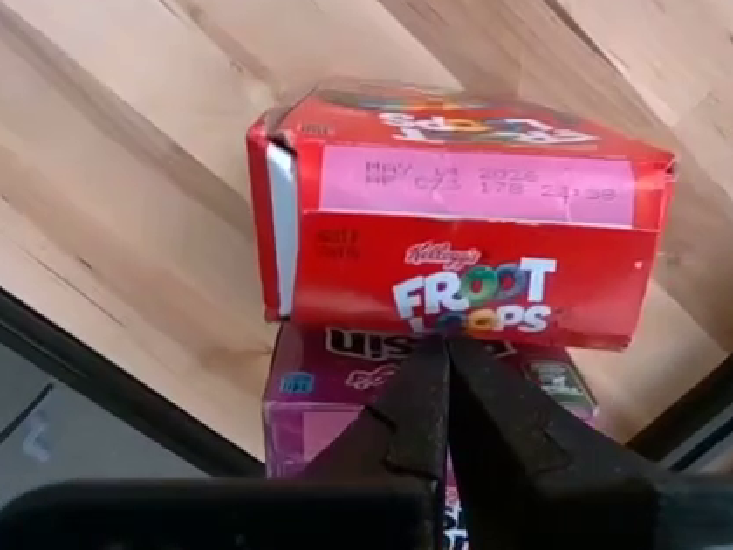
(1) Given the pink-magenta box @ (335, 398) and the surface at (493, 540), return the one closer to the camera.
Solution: the surface at (493, 540)
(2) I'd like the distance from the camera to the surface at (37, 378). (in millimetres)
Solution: The camera is 262 mm from the surface at (37, 378).
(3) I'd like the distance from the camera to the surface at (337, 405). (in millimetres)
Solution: The depth is 117 mm.
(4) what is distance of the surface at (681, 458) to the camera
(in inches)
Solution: It's about 9.9 in away.
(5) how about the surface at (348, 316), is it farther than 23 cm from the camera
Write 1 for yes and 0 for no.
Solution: 0
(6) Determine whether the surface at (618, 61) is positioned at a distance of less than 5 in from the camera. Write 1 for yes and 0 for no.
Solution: 0
